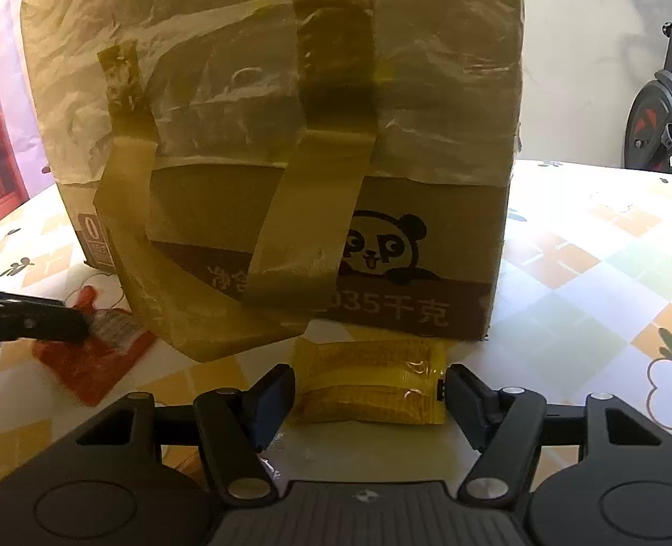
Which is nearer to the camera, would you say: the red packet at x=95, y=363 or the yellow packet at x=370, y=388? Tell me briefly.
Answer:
The yellow packet is closer to the camera.
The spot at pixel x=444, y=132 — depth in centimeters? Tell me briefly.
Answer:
About 13 cm from the camera.
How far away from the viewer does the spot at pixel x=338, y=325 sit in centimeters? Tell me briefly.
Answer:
Maybe 20 cm.
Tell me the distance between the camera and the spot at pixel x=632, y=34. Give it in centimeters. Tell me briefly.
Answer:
Looks like 101 cm.
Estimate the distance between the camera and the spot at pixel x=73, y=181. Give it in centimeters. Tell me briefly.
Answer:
About 22 cm from the camera.
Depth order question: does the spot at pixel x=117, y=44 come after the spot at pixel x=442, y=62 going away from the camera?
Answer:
Yep
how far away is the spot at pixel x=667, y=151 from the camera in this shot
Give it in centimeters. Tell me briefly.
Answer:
Roughly 63 cm from the viewpoint.
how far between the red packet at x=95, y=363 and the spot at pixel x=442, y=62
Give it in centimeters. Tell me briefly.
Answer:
Straight line: 23 cm.
